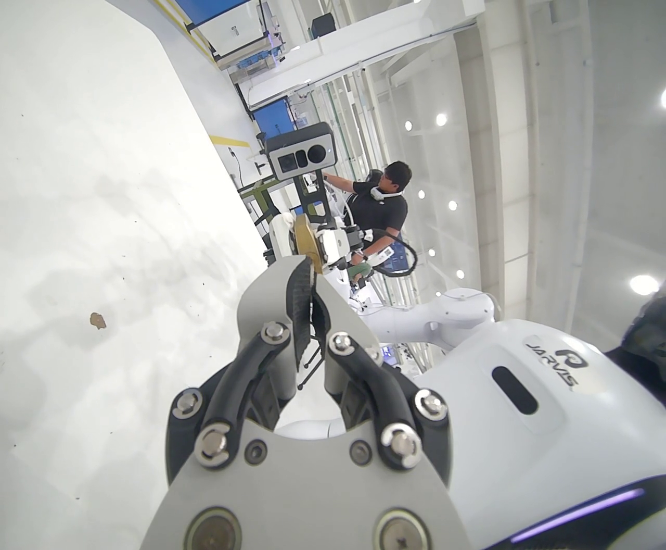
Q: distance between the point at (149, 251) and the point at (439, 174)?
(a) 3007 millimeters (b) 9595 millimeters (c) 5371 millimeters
c
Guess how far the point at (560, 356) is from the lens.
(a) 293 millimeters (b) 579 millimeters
a
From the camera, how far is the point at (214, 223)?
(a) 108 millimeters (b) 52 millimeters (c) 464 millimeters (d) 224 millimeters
c
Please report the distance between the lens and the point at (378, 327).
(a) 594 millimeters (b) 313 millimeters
a
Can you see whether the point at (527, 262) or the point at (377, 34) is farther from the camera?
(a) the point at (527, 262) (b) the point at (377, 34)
a
